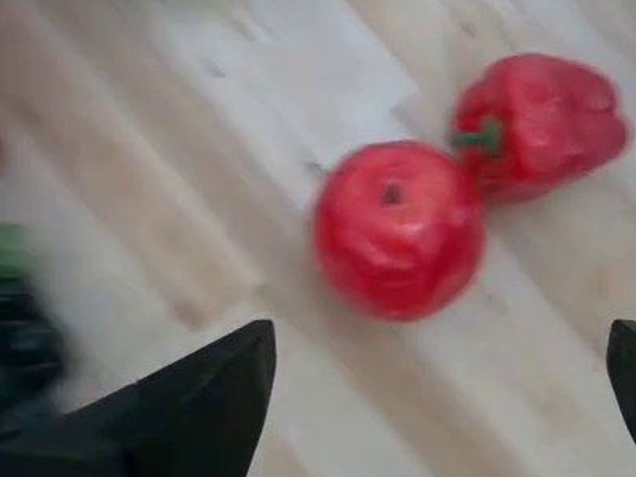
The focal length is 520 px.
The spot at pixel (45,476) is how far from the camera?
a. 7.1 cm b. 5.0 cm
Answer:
b. 5.0 cm
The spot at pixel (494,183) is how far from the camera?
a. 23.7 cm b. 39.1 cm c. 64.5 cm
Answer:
a. 23.7 cm
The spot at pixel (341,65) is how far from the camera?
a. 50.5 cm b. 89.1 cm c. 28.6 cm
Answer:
c. 28.6 cm
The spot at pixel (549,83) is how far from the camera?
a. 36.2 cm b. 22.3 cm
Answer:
b. 22.3 cm
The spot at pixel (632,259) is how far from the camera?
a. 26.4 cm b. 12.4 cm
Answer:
a. 26.4 cm
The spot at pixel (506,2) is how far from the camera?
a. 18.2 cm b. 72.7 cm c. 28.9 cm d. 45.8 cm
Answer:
c. 28.9 cm
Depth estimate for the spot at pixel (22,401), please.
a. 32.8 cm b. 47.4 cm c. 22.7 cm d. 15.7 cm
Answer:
c. 22.7 cm
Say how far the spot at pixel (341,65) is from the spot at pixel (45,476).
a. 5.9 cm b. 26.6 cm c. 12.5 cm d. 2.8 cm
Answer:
b. 26.6 cm
